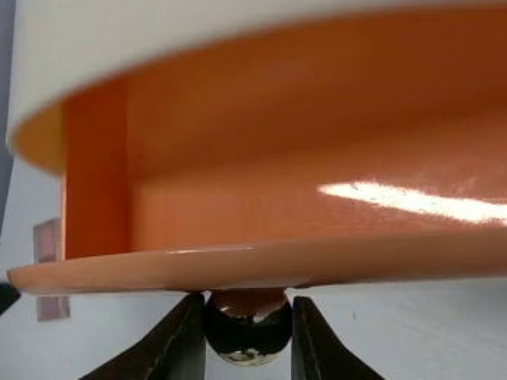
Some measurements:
Compared with the fingertips, the orange drawer at (373, 192) sits off to the side by 3.4 cm right.
The range from the camera to the orange drawer at (373, 192) is 15.7 cm.
